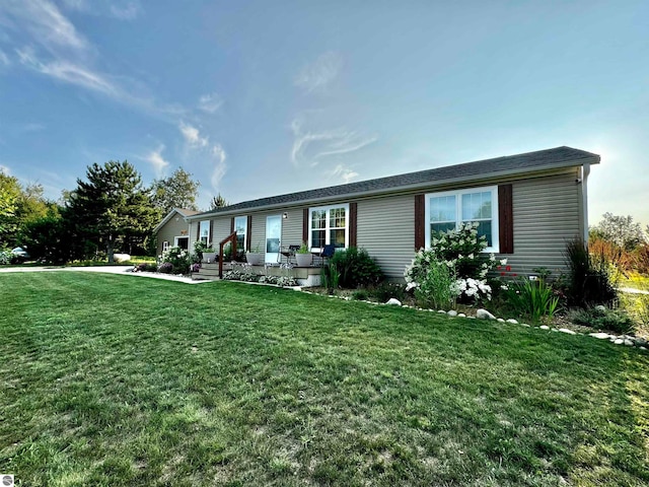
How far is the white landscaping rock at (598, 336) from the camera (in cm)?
385.4
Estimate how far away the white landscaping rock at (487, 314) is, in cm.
470.7
